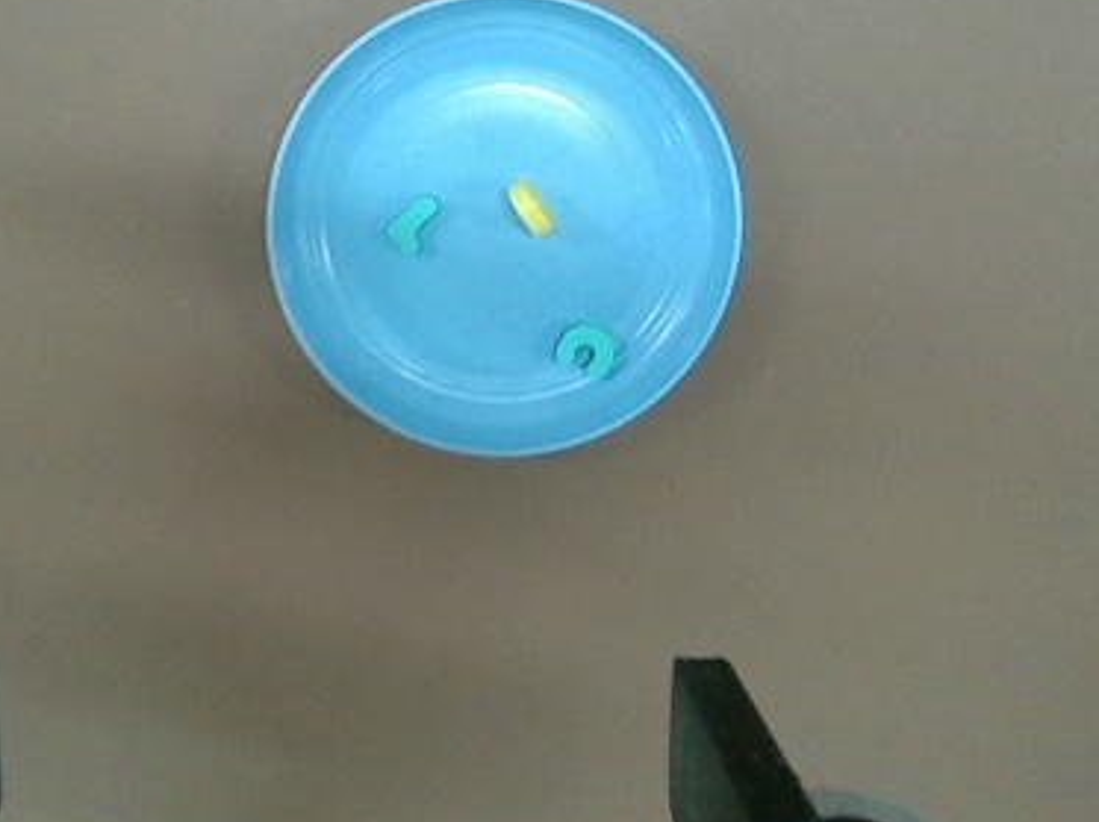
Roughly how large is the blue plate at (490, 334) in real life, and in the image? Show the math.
True size ≈ 19.7 cm
Edges: (340, 386), (670, 57)
Size in pixels = √((670 − 340)² + (386 − 57)²) = 466 px
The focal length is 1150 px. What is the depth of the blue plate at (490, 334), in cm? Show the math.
Depth = focal length × true size ÷ size in pixels = 1150 × 19.7 ÷ 466 = 48.6 cm
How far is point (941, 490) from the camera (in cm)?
51.5
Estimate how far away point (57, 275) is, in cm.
51.1
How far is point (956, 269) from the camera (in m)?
0.49
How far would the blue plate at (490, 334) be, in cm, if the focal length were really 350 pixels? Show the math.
Depth = focal length × true size ÷ size in pixels = 350 × 19.7 ÷ 466 = 14.8 cm
